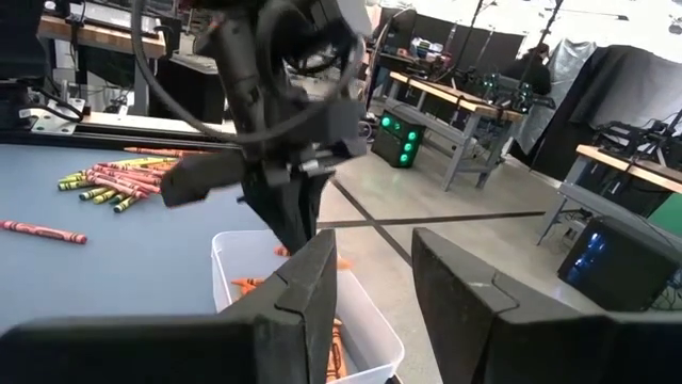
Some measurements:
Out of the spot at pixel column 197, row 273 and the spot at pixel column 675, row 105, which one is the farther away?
spot at pixel column 675, row 105
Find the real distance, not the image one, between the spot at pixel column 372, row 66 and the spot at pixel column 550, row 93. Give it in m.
2.01
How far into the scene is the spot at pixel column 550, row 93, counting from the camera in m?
3.82
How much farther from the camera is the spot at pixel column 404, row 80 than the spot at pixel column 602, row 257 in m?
1.46
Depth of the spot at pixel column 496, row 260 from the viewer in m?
2.32
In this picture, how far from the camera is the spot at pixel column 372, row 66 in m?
3.81
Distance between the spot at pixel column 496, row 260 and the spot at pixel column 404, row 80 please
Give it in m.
2.08
